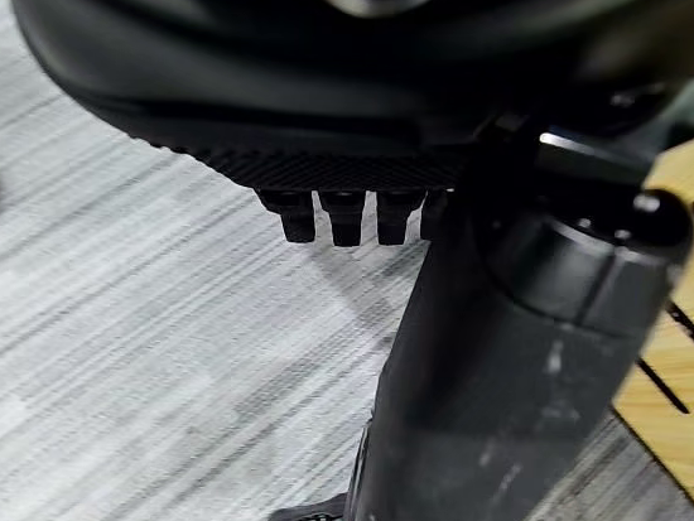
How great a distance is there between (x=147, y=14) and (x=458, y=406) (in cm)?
6.5

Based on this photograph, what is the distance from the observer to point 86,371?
602 millimetres

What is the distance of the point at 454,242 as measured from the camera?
0.188ft

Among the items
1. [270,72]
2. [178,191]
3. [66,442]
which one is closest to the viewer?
[270,72]

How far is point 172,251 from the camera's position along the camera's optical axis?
2.206ft

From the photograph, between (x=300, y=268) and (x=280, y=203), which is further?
(x=300, y=268)

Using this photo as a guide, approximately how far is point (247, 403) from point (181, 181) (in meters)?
0.415

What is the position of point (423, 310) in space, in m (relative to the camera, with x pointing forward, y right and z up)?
(0.064, 0.013, -0.009)

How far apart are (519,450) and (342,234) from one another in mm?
112

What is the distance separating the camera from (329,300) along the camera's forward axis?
62.4cm

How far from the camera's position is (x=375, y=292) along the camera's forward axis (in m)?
0.626

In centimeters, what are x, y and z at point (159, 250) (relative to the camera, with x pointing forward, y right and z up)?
(67.5, -31.4, 1.6)

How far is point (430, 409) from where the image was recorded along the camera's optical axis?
0.063 m

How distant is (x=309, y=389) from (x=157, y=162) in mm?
502

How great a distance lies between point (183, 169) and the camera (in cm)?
73.4

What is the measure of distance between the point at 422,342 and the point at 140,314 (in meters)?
0.667

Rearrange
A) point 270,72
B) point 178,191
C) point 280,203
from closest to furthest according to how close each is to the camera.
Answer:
point 270,72 → point 280,203 → point 178,191

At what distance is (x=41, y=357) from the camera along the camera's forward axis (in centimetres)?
61.3

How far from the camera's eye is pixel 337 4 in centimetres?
4.1

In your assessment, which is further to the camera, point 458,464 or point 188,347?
point 188,347

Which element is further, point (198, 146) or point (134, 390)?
point (134, 390)

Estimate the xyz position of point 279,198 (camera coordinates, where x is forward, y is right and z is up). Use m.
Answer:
(0.119, -0.020, 0.018)

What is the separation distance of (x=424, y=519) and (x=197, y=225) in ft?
2.244
